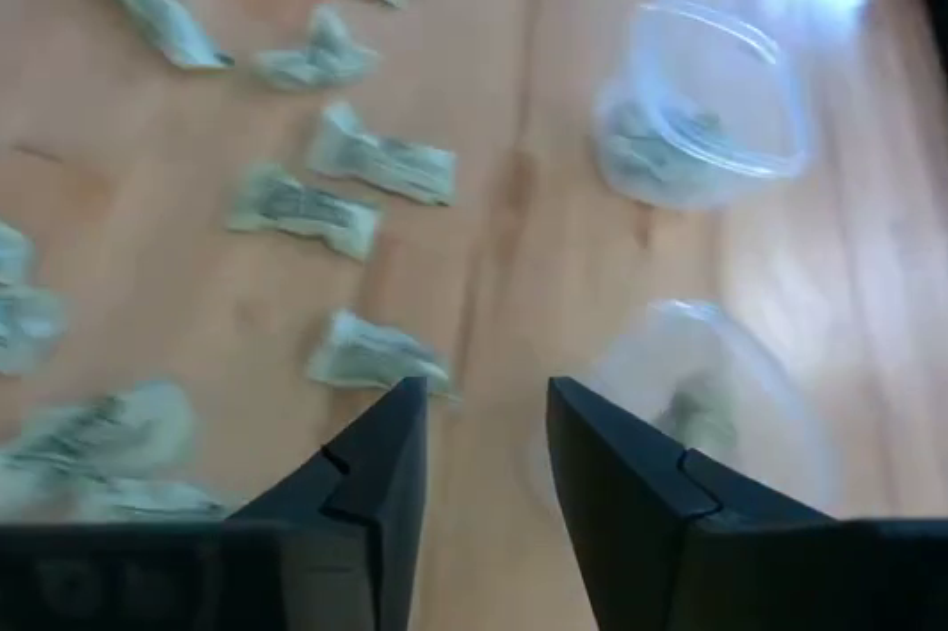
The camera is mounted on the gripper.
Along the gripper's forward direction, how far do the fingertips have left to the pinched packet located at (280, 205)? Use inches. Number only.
4.3
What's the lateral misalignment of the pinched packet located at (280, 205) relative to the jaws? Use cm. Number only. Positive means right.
-6.9
